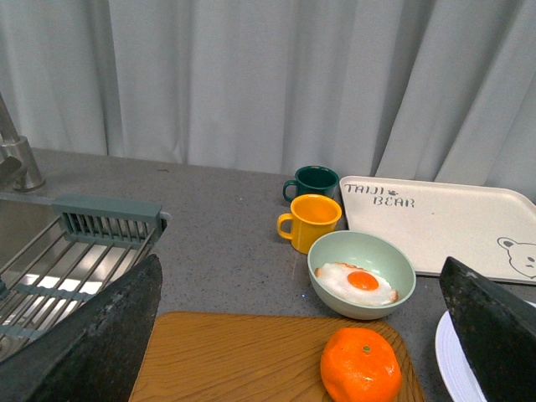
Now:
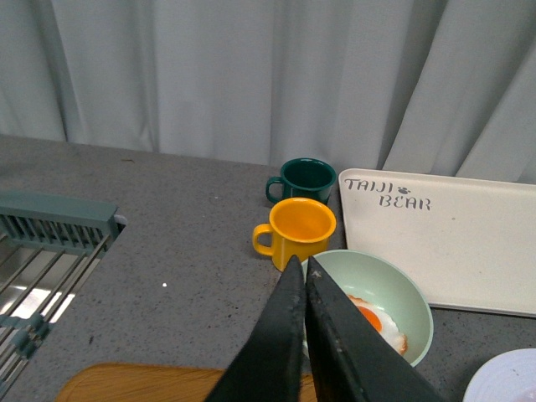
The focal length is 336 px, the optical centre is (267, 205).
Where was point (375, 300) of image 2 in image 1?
[373, 267]
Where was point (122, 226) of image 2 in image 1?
[165, 221]
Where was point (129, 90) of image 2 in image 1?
[167, 112]
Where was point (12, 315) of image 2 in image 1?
[80, 291]
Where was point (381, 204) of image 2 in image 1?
[375, 203]
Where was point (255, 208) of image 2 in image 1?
[273, 206]
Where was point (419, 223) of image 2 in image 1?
[405, 217]
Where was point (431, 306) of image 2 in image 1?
[417, 273]
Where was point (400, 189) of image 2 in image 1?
[390, 192]
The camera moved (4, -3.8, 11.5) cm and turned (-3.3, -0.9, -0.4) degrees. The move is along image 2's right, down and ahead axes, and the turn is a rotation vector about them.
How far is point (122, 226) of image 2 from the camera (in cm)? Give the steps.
Match in image 1: (165, 221)
Lens distortion: small
Corrected for the turn = (165, 221) rotated by (3.3, 0.9, 0.4) degrees = (171, 201)
Parallax in x = 171 - 122 = 49 px
Pixels from centre = 171 - 267 = -96 px
Depth = (focal length · move right - pixels from centre · move ahead) / parallax = (336 · 4 - (-96) · 11.5) / 49 = (1344 - (-1104)) / 49 = 2448 / 49 = 50.0 cm
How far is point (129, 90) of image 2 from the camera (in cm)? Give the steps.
Match in image 1: (167, 112)
Lens distortion: small
Corrected for the turn = (167, 112) rotated by (3.3, 0.9, 0.4) degrees = (172, 91)
Parallax in x = 172 - 129 = 43 px
Pixels from centre = 172 - 267 = -95 px
Depth = (focal length · move right - pixels from centre · move ahead) / parallax = (336 · 4 - (-95) · 11.5) / 43 = (1344 - (-1092.5)) / 43 = 2436.5 / 43 = 56.7 cm
